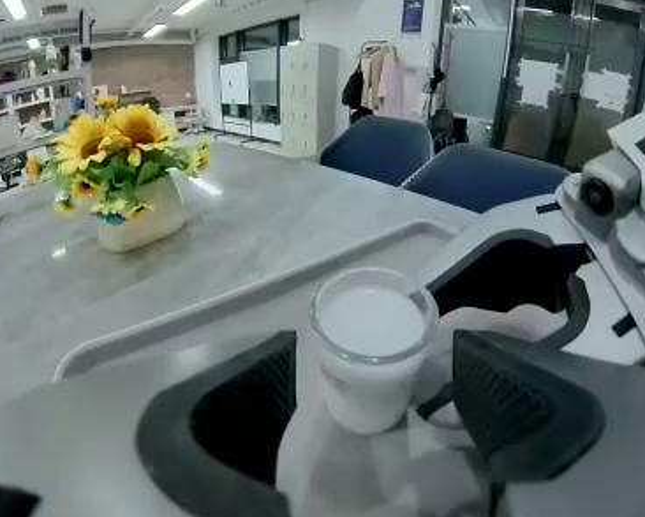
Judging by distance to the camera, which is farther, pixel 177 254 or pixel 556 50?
pixel 556 50

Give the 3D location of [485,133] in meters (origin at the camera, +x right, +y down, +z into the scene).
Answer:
(2.127, -1.622, 2.813)

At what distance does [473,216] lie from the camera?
15.14 inches

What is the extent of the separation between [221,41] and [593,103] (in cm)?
780.8

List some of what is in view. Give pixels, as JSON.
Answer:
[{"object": "cup", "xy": [372, 341]}]

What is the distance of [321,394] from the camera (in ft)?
0.571

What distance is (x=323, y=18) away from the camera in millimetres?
3210

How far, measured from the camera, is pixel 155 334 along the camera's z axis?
0.652 feet

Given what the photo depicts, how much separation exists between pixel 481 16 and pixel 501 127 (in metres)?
1.507

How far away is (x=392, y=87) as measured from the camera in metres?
2.781

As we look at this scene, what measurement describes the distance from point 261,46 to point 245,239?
20.837ft

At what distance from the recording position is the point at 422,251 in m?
0.286

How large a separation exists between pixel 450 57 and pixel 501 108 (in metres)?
0.994

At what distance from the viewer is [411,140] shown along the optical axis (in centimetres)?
74.3

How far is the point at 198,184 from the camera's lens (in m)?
0.517

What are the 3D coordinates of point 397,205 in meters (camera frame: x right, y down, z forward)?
(0.122, -0.085, 0.417)

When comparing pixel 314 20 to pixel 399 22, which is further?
pixel 314 20

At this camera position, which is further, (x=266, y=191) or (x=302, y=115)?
(x=302, y=115)
